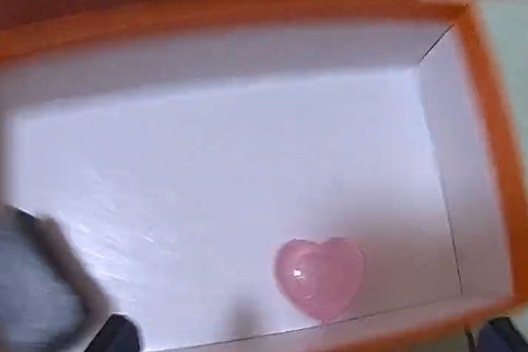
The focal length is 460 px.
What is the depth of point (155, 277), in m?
0.190
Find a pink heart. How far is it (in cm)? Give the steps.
Position in the image: (320, 275)
Endpoints: (275, 280), (362, 280)
Apparent size = 362 - 275 = 87 px
Actual size ≈ 3.7 cm
Distance = focal length × actual size / apparent size = 460 × 3.7 / 87 = 19.6 cm
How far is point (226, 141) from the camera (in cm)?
20.1
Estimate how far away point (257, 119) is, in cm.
20.3
